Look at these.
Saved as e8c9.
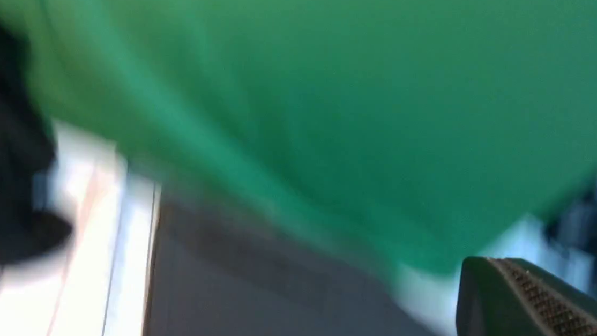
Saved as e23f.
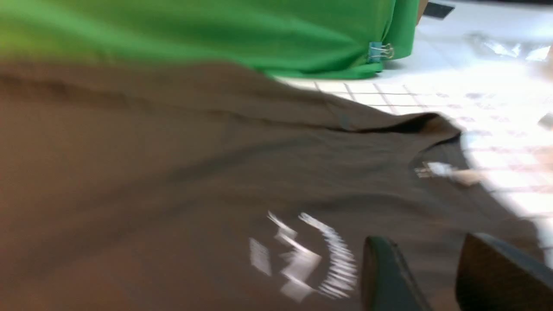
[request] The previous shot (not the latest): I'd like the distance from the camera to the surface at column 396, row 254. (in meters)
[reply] 0.795
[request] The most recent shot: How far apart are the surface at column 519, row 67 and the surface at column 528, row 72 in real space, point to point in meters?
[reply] 0.022
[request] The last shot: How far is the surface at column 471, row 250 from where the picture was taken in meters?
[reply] 0.104
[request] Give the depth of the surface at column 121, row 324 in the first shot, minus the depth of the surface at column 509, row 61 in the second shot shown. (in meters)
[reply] -0.170
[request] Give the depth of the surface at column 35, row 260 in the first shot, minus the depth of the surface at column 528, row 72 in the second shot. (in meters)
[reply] -0.140
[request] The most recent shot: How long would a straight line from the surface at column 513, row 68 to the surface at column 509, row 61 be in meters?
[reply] 0.026
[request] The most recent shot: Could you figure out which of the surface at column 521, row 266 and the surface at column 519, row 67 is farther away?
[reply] surface at column 519, row 67
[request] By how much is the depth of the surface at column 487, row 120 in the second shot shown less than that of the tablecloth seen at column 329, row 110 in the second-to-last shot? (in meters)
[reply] 0.139
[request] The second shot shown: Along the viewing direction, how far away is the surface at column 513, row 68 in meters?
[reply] 0.596
